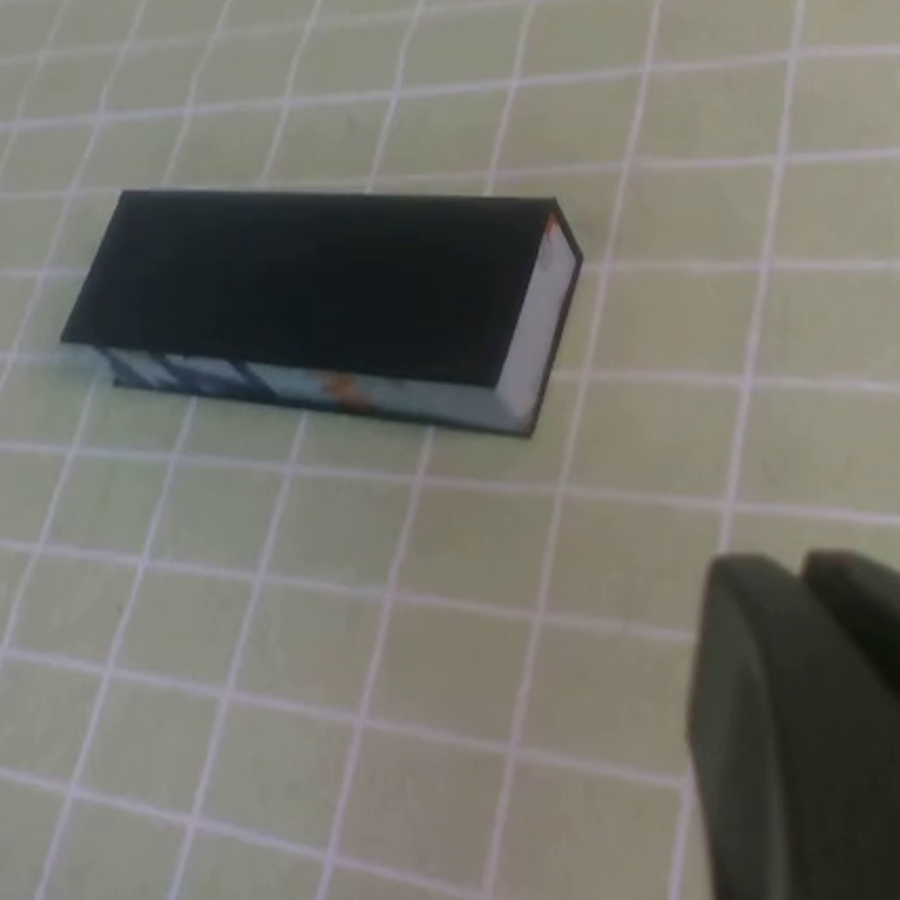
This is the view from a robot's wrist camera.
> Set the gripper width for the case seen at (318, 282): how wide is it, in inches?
2.9 inches
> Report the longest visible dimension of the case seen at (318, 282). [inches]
6.9 inches
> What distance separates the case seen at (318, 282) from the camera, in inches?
16.7 inches
